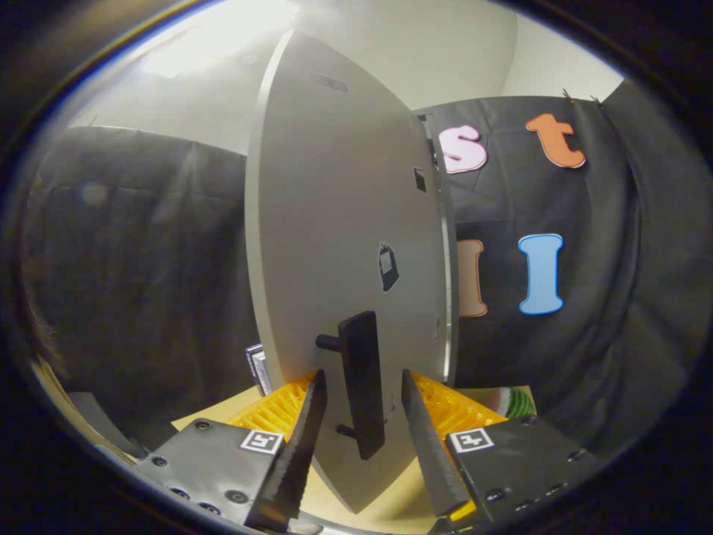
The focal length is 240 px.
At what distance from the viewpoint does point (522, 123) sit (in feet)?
1.938

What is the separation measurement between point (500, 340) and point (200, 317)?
47.39 inches

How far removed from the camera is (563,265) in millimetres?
604

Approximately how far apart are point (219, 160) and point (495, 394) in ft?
5.351

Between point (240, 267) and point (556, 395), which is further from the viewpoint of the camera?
point (240, 267)

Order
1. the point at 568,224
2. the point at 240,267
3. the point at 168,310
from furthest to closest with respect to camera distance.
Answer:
the point at 240,267
the point at 168,310
the point at 568,224

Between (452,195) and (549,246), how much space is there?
0.407 metres

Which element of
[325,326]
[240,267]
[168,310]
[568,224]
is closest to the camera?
[325,326]

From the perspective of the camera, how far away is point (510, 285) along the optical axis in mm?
721

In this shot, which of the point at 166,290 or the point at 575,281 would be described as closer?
the point at 575,281

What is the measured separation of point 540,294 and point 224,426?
2.978 feet

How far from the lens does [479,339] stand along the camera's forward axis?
79.7 cm

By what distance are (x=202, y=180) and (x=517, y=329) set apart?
1523 millimetres

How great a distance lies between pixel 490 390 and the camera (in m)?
0.630

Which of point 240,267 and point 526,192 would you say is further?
point 240,267

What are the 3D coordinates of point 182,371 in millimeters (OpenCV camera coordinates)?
(-724, 473, 716)

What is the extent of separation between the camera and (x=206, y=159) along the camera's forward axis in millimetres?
935

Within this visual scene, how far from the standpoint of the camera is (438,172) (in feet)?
1.362

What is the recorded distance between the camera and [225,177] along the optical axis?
1.033m

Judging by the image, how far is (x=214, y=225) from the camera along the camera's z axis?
3.210ft

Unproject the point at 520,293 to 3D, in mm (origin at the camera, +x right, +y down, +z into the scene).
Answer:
(565, 100, 703)

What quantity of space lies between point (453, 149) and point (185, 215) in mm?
1140

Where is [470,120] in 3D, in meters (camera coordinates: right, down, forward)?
(0.428, -0.665, 0.706)
